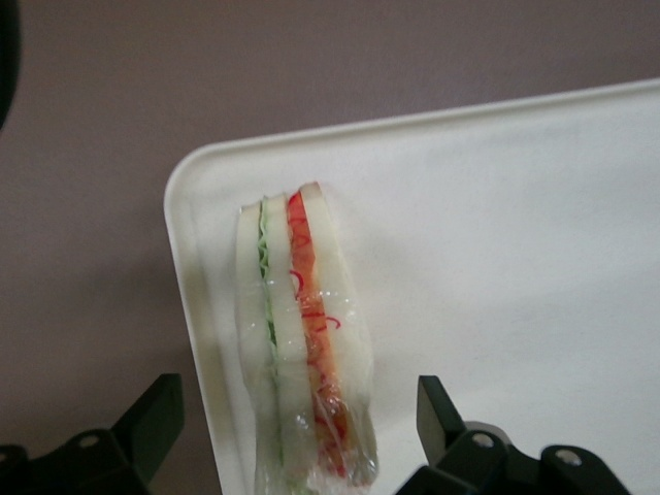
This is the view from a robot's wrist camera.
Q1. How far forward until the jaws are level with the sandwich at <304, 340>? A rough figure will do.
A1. 6 mm

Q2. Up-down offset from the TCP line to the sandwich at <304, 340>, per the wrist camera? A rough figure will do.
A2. up: 15 mm

